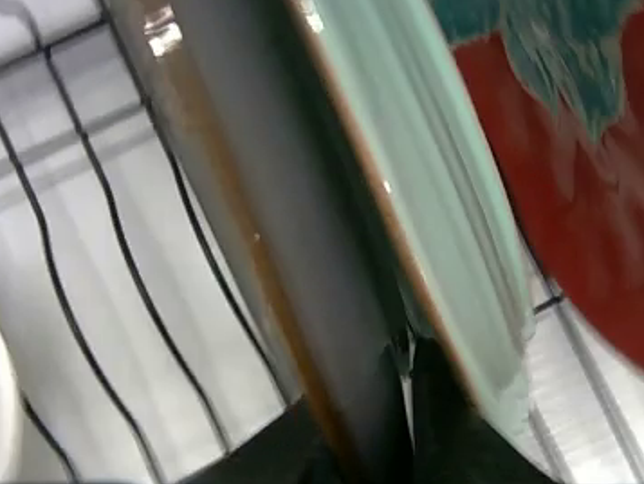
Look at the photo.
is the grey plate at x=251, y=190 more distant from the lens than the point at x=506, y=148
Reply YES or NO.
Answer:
NO
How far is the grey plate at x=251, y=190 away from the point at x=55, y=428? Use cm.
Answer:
22.9 centimeters
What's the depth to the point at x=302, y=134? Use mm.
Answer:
100 millimeters
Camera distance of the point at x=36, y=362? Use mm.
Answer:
286 millimeters
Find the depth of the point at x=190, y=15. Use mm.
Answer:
83 millimeters
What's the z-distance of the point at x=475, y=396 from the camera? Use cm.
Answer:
10.9 centimeters
